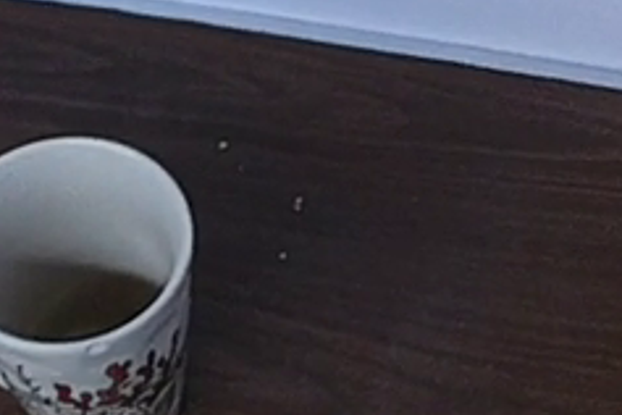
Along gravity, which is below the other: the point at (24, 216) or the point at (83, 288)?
the point at (83, 288)
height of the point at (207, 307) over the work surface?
approx. 0.0 cm
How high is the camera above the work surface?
approx. 40.2 cm
